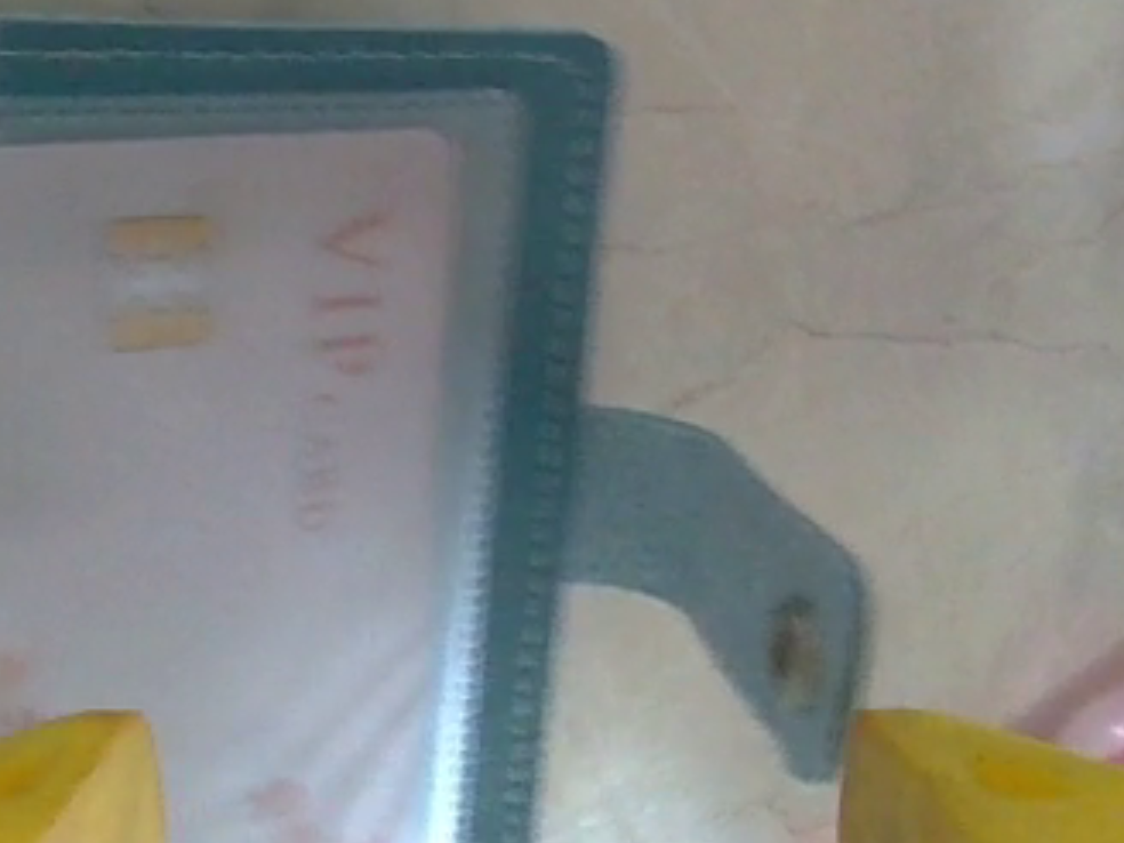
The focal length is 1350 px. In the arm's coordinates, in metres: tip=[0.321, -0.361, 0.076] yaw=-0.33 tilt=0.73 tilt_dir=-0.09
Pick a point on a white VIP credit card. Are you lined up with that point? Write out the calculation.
White VIP credit card: pixel (131, 478)
Where the gripper would land if lowered straight down: (195, 563)
Error right in the picture ≈ -0.006 m
Error up in the picture ≈ 0.011 m
Picture right, in the arm's axes = (cos(yaw), sin(yaw)) = (cos(-0.33), sin(-0.33)) = (0.946, -0.324)
Picture up, in the arm's axes = (-sin(yaw), cos(yaw)) = (0.324, 0.946)
Move = error right · picture right + error up · picture up = -0.006 · (0.946, -0.324) + 0.011 · (0.324, 0.946) = (-0.002, 0.012) m
Target = tip + move = (0.321, -0.361) + (-0.002, 0.012) = (0.319, -0.349) m
Length of the move = √((-0.002)² + 0.012²) = 0.012 m
Lined up (within 0.02 m)? 0.012 < 0.02, so yes
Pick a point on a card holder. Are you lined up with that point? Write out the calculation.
Card holder: pixel (560, 478)
Where the gripper would land if lowered straight down: (195, 563)
Error right in the picture ≈ 0.040 m
Error up in the picture ≈ -0.001 m
Picture right, in the arm's axes = (cos(yaw), sin(yaw)) = (cos(-0.33), sin(-0.33)) = (0.946, -0.324)
Picture up, in the arm's axes = (-sin(yaw), cos(yaw)) = (0.324, 0.946)
Move = error right · picture right + error up · picture up = 0.040 · (0.946, -0.324) + (-0.001) · (0.324, 0.946) = (0.038, -0.014) m
Target = tip + move = (0.321, -0.361) + (0.038, -0.014) = (0.359, -0.375) m
Length of the move = √(0.038² + (-0.014)²) = 0.040 m
Lined up (within 0.02 m)? 0.040 ≥ 0.02, so no
